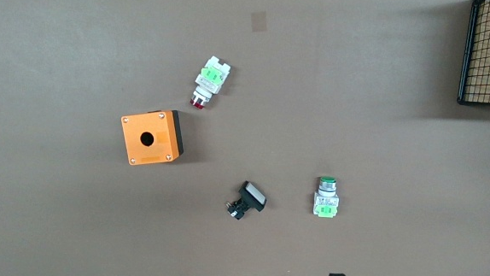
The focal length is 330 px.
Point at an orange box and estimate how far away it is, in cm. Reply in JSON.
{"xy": [153, 139], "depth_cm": 50.5}
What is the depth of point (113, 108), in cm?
56.4
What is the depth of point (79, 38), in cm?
54.4
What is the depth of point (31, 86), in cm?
56.5
